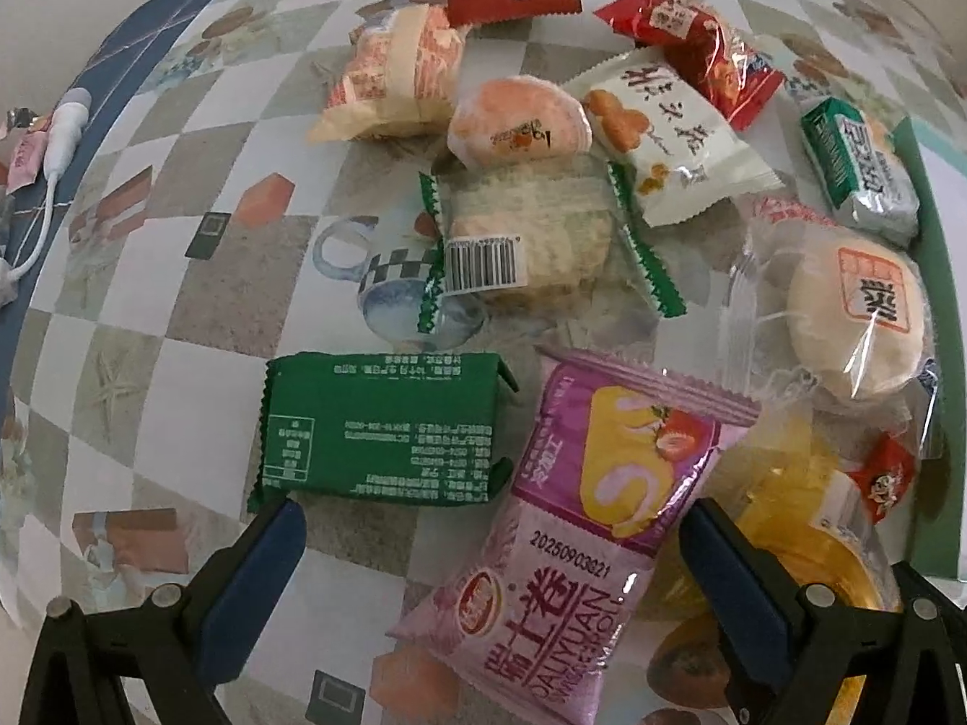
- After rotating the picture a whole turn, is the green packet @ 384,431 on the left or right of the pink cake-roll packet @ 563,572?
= left
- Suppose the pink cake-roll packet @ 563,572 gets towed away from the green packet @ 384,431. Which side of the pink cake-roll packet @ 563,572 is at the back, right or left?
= left
